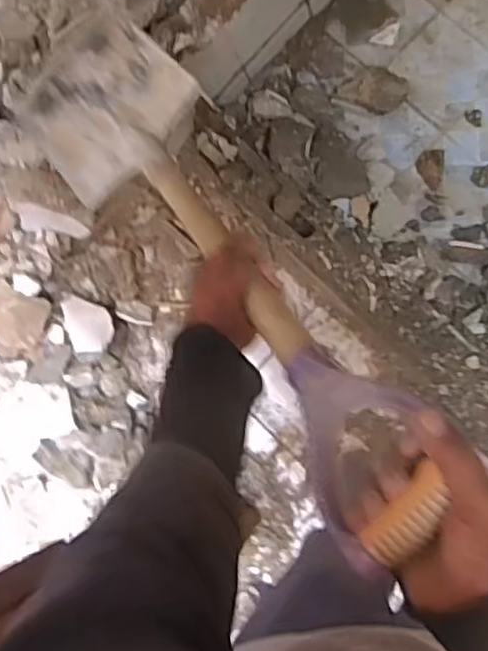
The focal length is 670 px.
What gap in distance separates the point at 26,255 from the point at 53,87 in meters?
0.464

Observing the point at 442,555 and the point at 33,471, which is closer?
the point at 442,555

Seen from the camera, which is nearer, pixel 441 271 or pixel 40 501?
pixel 441 271

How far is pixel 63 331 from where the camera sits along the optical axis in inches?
57.92

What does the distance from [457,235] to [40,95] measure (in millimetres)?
824

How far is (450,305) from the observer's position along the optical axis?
1.330 meters

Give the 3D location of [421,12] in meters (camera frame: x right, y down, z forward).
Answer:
(0.382, -0.674, 1.392)

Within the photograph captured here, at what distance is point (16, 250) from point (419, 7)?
998 mm

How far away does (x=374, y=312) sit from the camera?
4.243ft

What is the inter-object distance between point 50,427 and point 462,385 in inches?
35.48

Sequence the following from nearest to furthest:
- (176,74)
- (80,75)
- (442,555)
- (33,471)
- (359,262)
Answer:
(442,555) → (176,74) → (80,75) → (359,262) → (33,471)

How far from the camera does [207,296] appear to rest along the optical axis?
578mm

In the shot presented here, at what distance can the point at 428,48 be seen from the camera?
1.378 metres

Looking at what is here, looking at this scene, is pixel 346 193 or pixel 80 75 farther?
pixel 346 193

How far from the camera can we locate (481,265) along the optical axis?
1.316 meters

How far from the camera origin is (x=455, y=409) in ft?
4.309

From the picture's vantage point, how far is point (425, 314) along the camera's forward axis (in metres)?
1.295

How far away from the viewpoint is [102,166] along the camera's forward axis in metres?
0.929

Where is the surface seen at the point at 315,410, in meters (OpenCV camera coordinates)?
(0.053, 0.062, 0.486)

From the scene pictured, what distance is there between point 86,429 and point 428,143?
91.0 cm

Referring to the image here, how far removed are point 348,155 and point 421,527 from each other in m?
1.061

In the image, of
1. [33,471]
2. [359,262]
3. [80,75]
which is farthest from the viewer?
[33,471]

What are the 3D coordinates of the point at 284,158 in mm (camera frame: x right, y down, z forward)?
(84, -342, 1352)
